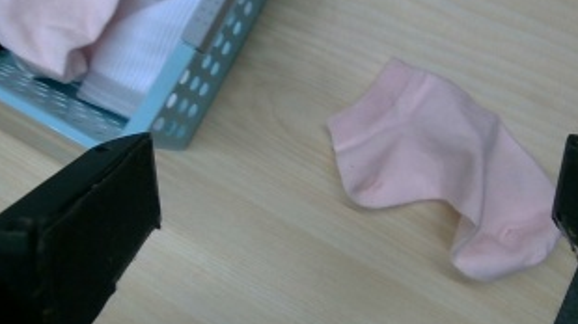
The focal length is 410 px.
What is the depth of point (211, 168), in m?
0.270
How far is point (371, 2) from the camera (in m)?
0.278
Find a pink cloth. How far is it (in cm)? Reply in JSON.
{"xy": [45, 10], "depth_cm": 26.1}
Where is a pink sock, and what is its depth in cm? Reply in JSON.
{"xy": [427, 148], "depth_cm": 25.3}
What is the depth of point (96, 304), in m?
0.067
